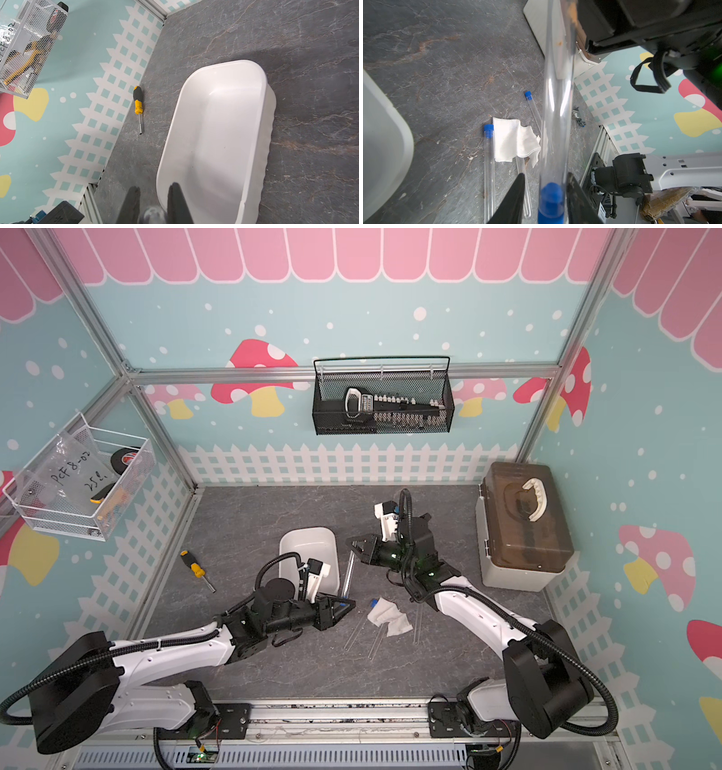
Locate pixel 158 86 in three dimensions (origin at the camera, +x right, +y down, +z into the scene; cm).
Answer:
(-7.1, -8.0, 58.3)

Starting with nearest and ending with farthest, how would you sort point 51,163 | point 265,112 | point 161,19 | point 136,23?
point 265,112
point 51,163
point 136,23
point 161,19

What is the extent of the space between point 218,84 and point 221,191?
180 mm

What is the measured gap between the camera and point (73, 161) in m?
0.654

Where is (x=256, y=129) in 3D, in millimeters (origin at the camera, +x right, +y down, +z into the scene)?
(93, 20, 249)

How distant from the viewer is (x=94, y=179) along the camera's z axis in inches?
28.31

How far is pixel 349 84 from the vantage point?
0.854 ft

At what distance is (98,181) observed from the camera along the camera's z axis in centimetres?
73.3

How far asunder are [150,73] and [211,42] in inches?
10.23

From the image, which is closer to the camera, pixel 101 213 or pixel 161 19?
pixel 101 213

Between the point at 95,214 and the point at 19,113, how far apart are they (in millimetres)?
401

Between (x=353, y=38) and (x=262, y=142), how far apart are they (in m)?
0.174

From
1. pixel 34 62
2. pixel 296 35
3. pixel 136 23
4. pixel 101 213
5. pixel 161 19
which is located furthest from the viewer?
pixel 161 19

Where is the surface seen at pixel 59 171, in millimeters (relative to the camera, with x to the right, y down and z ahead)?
(-448, 208, 628)

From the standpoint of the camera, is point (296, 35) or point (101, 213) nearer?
point (296, 35)

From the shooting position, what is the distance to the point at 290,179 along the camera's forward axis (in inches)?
10.58

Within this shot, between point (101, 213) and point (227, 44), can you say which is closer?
point (227, 44)

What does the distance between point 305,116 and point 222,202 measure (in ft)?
0.556

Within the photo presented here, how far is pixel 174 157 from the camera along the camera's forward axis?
14.24 inches

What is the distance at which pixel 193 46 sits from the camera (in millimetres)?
520

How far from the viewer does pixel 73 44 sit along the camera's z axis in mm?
582

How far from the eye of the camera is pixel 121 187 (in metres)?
0.538

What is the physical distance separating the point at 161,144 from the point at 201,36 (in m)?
0.297
